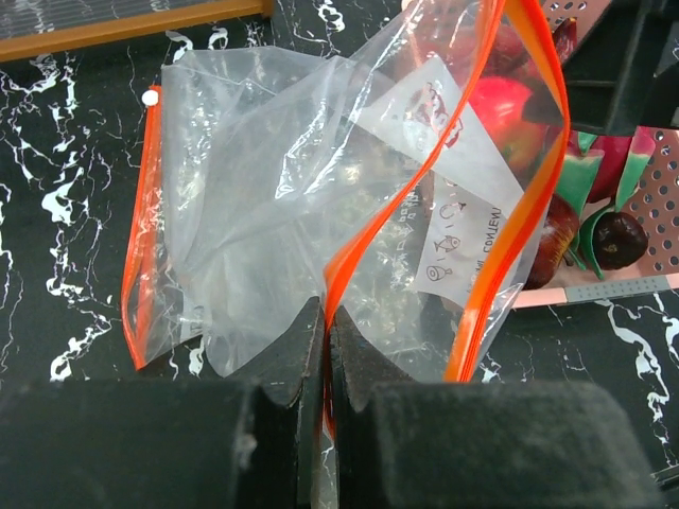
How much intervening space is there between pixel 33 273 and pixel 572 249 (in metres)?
0.459

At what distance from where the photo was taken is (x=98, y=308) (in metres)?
0.344

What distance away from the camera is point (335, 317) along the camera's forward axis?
0.407 ft

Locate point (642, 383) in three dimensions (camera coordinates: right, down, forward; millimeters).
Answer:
(266, 108, 352)

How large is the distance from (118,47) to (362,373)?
0.486 meters

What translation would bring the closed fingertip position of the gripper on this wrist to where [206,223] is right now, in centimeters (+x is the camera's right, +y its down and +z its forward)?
(-7.3, -3.9, 9.8)

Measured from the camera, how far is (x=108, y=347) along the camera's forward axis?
0.334 metres

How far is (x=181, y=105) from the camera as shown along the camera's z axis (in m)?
0.285

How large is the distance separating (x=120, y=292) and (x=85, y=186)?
11.0 centimetres

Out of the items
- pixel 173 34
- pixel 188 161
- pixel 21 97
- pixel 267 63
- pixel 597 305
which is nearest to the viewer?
pixel 188 161

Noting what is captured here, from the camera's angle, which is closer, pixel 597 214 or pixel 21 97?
pixel 597 214

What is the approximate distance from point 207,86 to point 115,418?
29.3 cm

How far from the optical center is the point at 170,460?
30 mm

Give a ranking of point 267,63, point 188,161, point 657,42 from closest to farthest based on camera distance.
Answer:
point 657,42 < point 188,161 < point 267,63

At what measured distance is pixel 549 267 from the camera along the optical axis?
0.276 metres

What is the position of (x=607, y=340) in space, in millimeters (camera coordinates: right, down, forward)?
(243, 74, 362)

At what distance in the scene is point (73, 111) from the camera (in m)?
0.404

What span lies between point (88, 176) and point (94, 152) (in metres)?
0.026

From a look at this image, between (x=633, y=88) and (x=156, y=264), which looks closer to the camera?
(x=633, y=88)

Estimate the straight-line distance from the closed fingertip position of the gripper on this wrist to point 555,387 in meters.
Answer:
0.118

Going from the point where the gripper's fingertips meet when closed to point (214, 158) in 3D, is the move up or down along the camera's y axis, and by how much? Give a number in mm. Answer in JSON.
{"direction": "up", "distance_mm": 81}

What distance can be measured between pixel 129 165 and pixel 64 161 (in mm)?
60

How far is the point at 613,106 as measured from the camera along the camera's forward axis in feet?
0.647

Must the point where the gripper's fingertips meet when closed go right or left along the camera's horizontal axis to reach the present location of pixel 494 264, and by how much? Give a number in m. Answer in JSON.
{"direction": "right", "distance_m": 0.048}

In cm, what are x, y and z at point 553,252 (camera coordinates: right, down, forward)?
(14.5, -0.3, 27.0)

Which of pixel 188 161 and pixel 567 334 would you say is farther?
pixel 567 334

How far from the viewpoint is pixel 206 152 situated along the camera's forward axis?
0.877 feet
